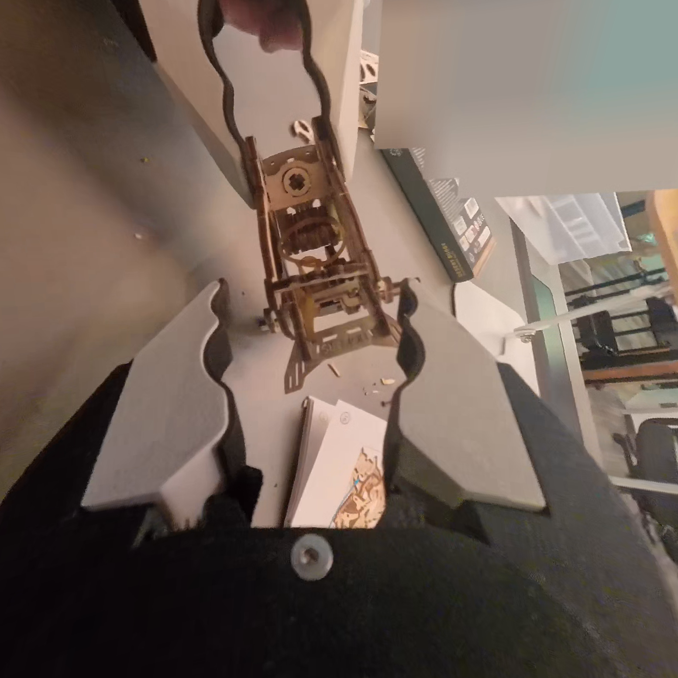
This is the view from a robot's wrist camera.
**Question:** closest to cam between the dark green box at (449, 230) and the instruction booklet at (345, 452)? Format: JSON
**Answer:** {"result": "instruction booklet"}

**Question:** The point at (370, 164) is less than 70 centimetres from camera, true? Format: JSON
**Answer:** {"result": true}

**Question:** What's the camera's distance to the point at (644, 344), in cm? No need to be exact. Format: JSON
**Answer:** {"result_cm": 291}

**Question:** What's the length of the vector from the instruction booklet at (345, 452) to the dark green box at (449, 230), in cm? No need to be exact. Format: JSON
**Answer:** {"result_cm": 24}

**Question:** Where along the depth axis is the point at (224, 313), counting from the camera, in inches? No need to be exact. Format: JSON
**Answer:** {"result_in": 4}

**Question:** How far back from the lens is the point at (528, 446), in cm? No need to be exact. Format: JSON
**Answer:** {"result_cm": 7}

